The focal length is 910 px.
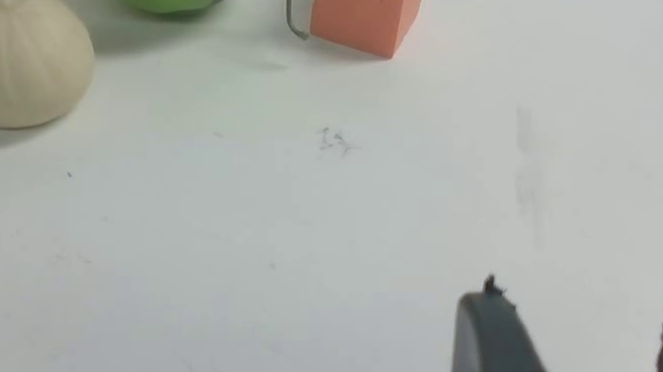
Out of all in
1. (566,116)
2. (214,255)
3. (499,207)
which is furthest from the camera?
(566,116)

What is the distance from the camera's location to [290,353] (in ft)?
0.831

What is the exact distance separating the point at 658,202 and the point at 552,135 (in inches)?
1.58

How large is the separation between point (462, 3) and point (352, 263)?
144mm

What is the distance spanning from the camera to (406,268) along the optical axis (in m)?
0.277

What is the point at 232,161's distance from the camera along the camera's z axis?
0.988ft

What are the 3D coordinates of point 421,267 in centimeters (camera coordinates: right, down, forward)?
(2.6, 2.4, 27.8)

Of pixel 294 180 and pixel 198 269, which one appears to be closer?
pixel 198 269

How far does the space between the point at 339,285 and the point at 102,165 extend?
0.290 ft

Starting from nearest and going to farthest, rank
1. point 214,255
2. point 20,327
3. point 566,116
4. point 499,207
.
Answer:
1. point 20,327
2. point 214,255
3. point 499,207
4. point 566,116

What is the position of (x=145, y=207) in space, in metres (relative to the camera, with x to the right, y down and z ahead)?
(-0.059, 0.007, 0.284)

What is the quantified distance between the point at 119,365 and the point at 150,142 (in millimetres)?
87

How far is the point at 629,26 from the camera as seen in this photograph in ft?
1.215

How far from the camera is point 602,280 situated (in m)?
0.282

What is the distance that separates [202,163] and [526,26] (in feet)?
0.480

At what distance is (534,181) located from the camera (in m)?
0.307

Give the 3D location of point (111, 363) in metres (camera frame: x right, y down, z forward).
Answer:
(-0.060, 0.048, 0.245)

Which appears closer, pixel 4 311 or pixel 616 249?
pixel 4 311

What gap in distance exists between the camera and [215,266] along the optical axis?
27.1 cm

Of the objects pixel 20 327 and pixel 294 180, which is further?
pixel 294 180

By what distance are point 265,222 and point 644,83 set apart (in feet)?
0.513

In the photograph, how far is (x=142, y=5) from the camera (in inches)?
13.15

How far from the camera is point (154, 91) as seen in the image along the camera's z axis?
0.321 meters
